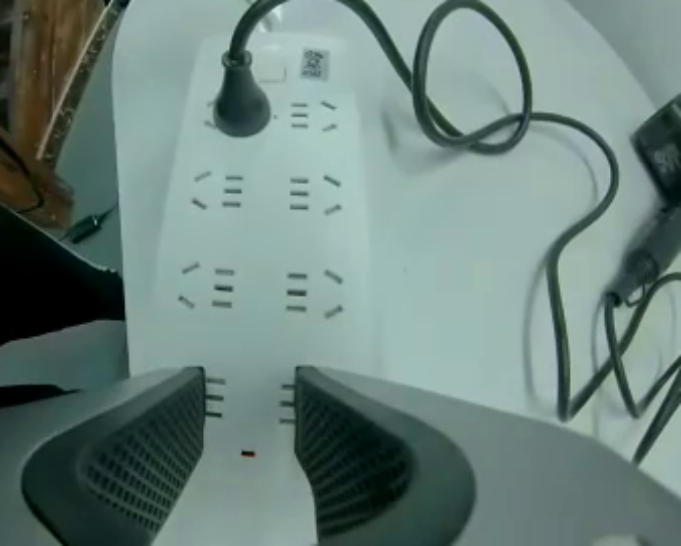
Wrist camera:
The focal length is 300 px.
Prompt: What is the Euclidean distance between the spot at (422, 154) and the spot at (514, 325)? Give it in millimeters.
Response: 111 mm

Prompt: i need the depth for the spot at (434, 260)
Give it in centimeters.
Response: 16.9 cm

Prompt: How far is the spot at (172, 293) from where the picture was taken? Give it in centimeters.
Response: 11.3 cm

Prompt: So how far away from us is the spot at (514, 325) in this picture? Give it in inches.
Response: 6.9 in

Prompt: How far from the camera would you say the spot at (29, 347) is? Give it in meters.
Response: 0.582 m

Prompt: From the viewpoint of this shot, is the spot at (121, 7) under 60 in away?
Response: Yes

